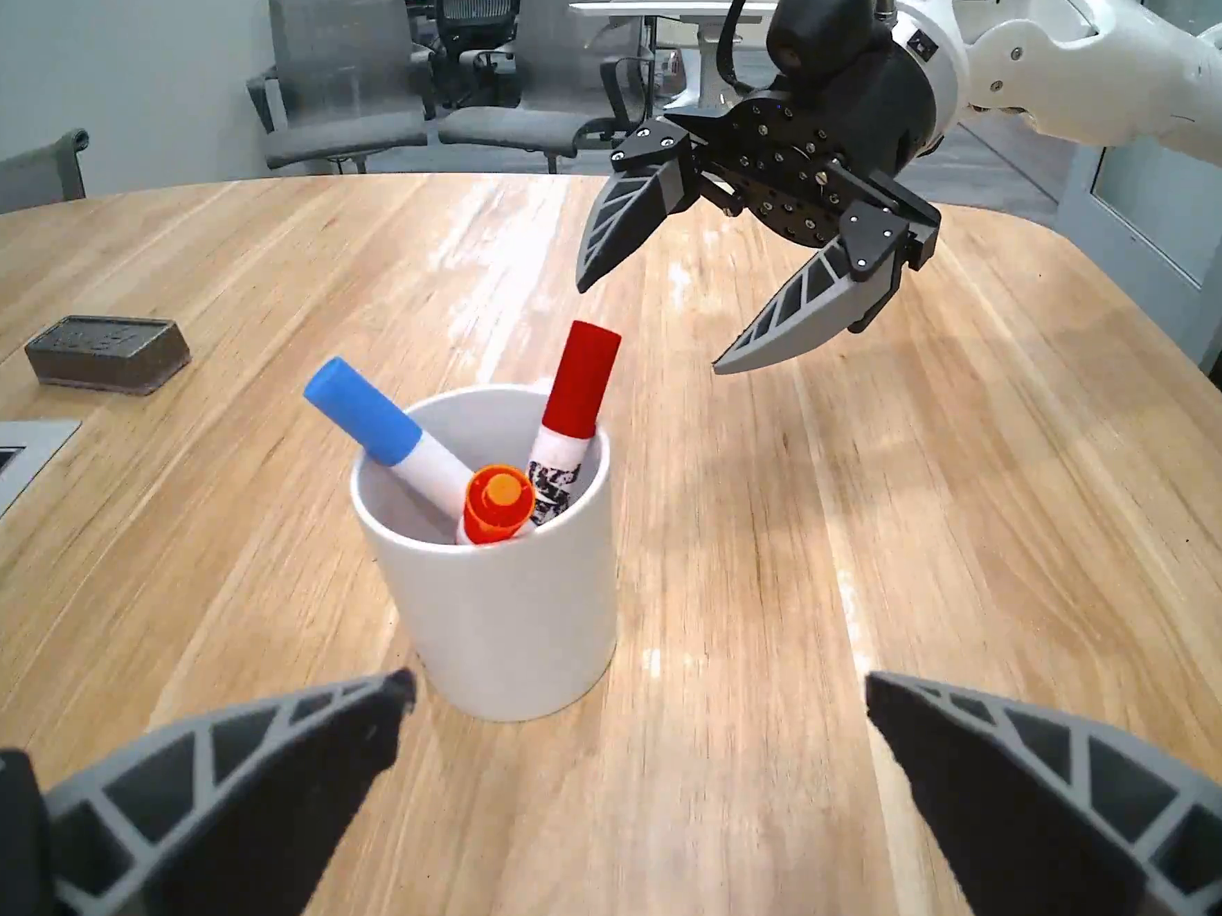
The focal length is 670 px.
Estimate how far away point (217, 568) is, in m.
0.305
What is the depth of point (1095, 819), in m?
0.061
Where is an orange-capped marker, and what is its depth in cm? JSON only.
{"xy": [498, 501], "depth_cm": 19.7}
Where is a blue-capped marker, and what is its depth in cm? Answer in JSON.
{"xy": [393, 439], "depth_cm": 19.1}
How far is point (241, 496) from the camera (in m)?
0.342
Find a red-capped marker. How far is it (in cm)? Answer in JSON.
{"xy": [571, 415], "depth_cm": 19.8}
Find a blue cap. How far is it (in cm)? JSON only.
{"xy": [338, 387], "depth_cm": 17.8}
